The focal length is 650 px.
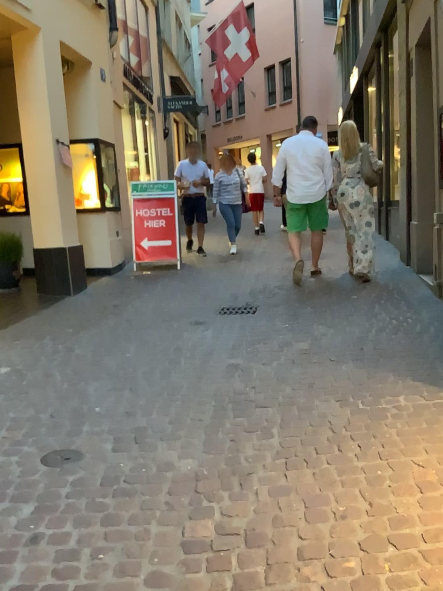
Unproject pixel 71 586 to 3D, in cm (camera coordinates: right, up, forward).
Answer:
(-49, -94, 207)

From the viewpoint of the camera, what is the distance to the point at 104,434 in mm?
3321

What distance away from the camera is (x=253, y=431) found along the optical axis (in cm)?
325

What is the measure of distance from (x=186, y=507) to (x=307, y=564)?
2.06 feet

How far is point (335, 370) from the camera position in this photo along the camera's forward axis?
4.06 m

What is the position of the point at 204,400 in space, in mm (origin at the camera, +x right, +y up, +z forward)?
(-97, -612, 3740)

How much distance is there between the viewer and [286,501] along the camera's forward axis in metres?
2.52

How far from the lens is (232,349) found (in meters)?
4.74

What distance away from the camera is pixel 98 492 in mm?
2706

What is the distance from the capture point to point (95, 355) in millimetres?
4761

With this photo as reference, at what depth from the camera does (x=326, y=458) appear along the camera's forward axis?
9.36 ft

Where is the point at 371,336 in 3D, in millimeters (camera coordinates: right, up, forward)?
(1093, -304, 4706)

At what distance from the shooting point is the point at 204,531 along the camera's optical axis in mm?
2363
